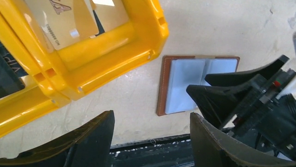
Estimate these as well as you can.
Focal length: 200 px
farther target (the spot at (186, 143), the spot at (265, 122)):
spot at (186, 143)
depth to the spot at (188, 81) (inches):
13.0
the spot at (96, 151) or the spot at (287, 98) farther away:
spot at (287, 98)
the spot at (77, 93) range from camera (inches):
8.4
